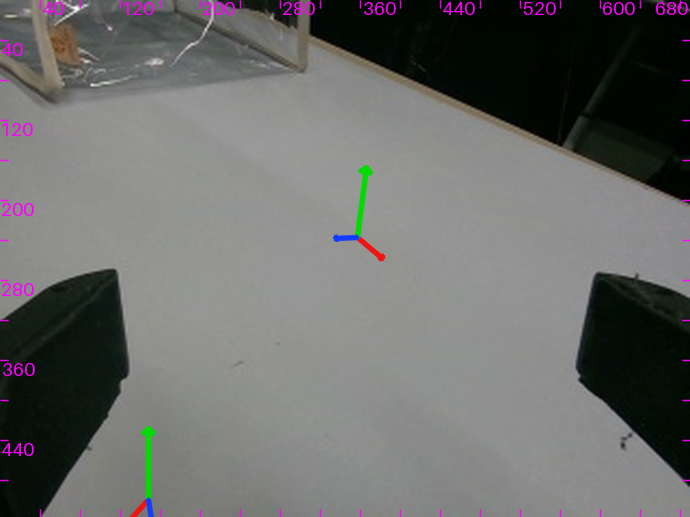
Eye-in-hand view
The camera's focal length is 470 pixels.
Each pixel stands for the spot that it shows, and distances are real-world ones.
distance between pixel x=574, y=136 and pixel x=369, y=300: 161.8 centimeters
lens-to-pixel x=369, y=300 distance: 22.1 centimeters
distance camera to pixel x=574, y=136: 159.5 centimeters
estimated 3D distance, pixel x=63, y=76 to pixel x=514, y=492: 36.1 centimeters
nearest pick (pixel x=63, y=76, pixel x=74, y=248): pixel x=74, y=248
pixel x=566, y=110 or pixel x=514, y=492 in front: pixel x=514, y=492
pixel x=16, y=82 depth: 30.9 centimeters
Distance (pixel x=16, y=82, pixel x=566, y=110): 168.2 centimeters
